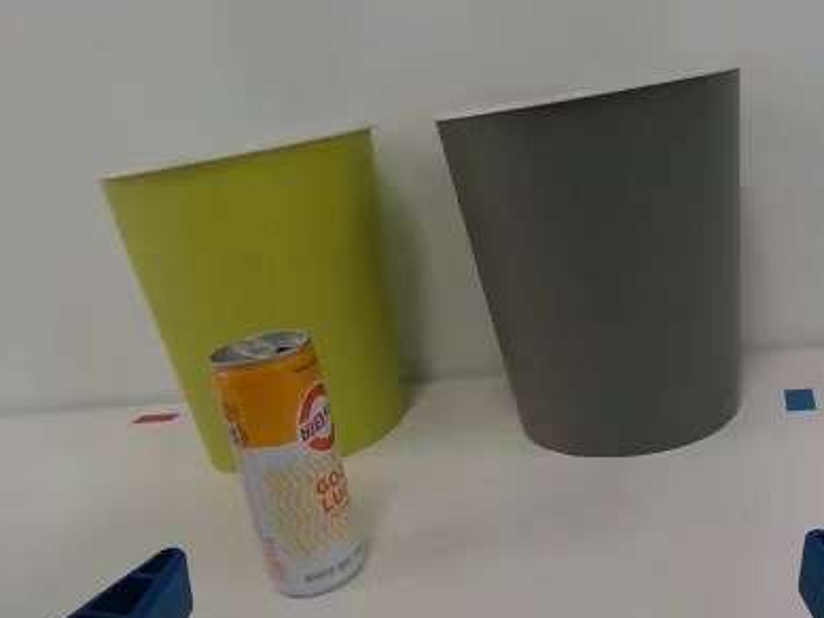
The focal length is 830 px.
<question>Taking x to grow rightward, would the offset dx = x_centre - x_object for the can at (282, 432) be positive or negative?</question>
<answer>Positive</answer>
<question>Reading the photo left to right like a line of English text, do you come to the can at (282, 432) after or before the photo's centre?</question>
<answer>Before</answer>
